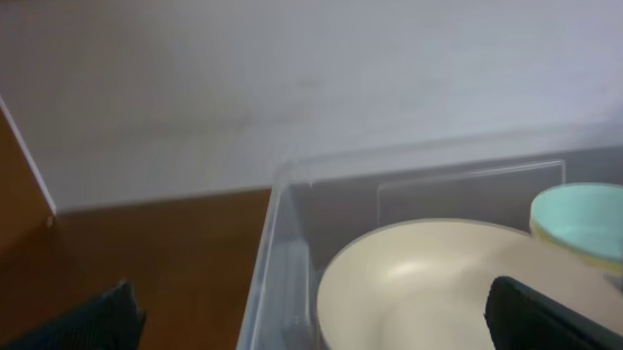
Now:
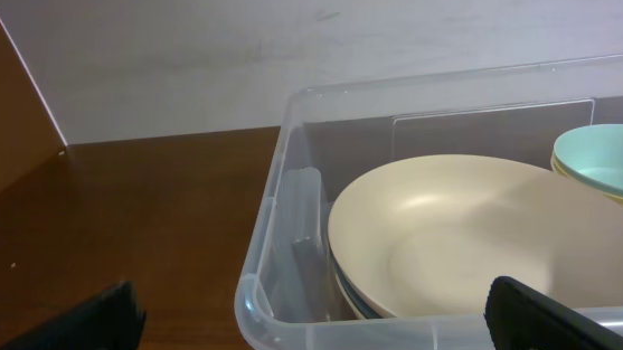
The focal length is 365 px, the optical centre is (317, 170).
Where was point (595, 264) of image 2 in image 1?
hidden
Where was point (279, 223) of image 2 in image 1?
[267, 308]
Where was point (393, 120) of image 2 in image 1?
[377, 186]
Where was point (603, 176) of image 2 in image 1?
[577, 237]
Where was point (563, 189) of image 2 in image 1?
[541, 254]
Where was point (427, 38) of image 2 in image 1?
[407, 102]
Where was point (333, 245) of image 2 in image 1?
[322, 321]
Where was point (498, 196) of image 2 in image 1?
[481, 260]
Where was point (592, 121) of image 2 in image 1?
[564, 180]
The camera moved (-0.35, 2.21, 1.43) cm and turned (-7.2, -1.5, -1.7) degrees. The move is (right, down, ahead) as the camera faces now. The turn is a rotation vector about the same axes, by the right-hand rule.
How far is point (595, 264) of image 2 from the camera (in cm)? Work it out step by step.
In image 1: hidden, so can't triangulate
Depth ≈ 24.3 cm
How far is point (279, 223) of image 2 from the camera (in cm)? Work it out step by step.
In image 1: (267, 308)
Lens distortion: small
Without the rotation = (267, 308) rotated by (7.2, 1.5, 1.7) degrees = (275, 256)
Parallax in y = 256 − 223 = 33 px
Pixels from centre = 256 − 170 = 86 px
Depth = (focal length × move down − pixels from centre × move ahead) ÷ parallax = (365 × 2.21 − 86 × 1.43) ÷ 33 = (806.65 − 122.98) ÷ 33 = 683.67 ÷ 33 = 20.7 cm
